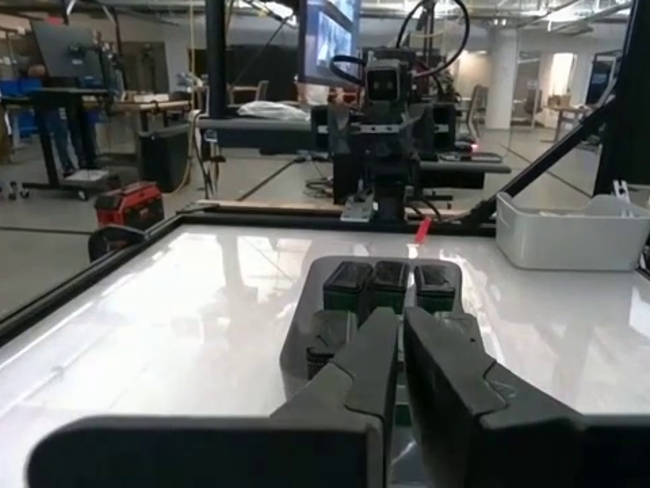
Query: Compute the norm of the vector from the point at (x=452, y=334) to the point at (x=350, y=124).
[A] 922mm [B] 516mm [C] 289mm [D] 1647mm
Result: B
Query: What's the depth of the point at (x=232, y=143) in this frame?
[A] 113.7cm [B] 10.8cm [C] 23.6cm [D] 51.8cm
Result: A
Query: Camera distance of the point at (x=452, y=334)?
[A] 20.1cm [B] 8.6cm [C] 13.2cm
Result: B
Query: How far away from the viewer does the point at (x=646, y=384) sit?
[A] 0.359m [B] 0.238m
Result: A
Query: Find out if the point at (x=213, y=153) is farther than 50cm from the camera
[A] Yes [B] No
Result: A
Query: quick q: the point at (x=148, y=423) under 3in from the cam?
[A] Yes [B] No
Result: A
